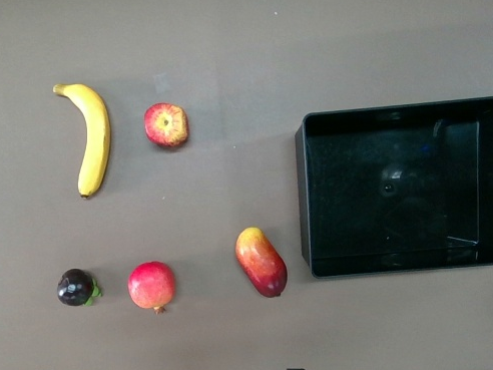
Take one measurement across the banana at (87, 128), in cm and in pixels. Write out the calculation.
Actual size ≈ 16.2 cm
Edges: (76, 84), (101, 183)
Size in the image = √((101 − 76)² + (183 − 84)²) = 102 px
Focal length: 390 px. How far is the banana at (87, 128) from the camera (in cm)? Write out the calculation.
Distance from the camera = focal length × actual size ÷ size in the image = 390 × 16.2 ÷ 102 = 61.9 cm
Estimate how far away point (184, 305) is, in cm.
68.7
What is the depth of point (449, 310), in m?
0.674
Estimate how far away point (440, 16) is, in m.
0.615
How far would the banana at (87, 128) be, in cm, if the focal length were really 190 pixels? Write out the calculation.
Distance from the camera = focal length × actual size ÷ size in the image = 190 × 16.2 ÷ 102 = 30.2 cm
